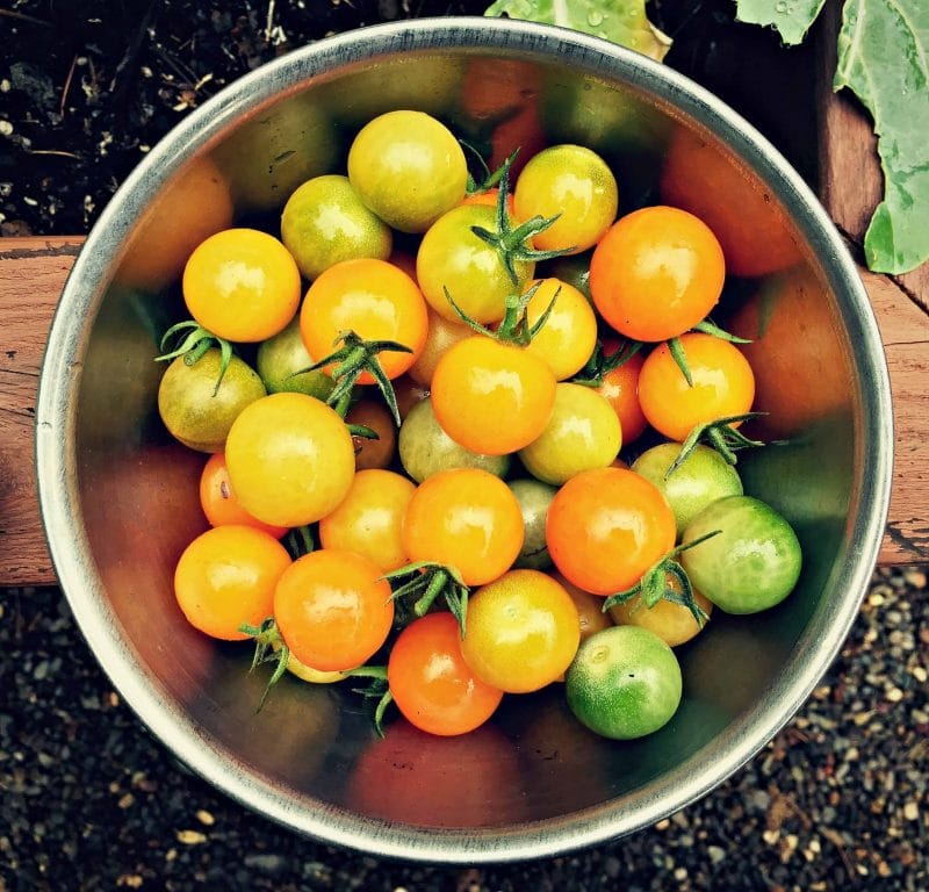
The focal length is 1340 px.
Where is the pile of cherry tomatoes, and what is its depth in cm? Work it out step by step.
Location: (470, 436)
Edges: (206, 241), (744, 612)
Span in the image = sqrt((744 - 206)^2 + (612 - 241)^2) = 654 px
Real span: about 15.8 cm
Depth = focal length * real span / span in the image = 1340 * 15.8 / 654 = 32.4 cm
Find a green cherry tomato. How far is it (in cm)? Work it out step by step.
Location: (742, 555)
Edges: (700, 511), (783, 599)
Span in the image = sqrt((783 - 700)^2 + (599 - 511)^2) = 121 px
Real span: about 2.9 cm
Depth = focal length * real span / span in the image = 1340 * 2.9 / 121 = 32.1 cm
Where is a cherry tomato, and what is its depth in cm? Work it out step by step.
Location: (656, 273)
Edges: (606, 319), (707, 227)
Span in the image = sqrt((707 - 606)^2 + (319 - 227)^2) = 137 px
Real span: about 3.3 cm
Depth = focal length * real span / span in the image = 1340 * 3.3 / 137 = 32.3 cm
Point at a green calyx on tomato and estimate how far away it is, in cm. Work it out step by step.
Location: (517, 235)
Edges: (501, 166), (518, 283)
Span in the image = sqrt((518 - 501)^2 + (283 - 166)^2) = 118 px
Real span: about 2.7 cm
Depth = focal length * real span / span in the image = 1340 * 2.7 / 118 = 30.7 cm
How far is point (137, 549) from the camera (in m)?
0.33
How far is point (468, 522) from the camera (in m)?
0.30
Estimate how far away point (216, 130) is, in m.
0.31
